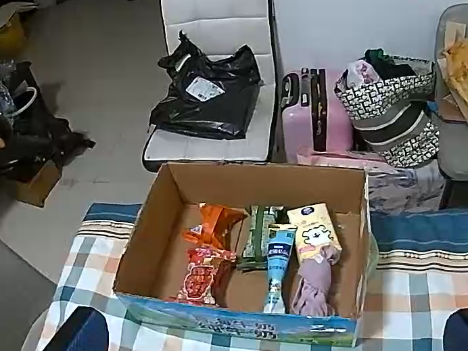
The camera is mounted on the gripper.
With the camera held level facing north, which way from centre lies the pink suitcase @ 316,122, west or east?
East
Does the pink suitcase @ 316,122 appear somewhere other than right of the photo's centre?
No
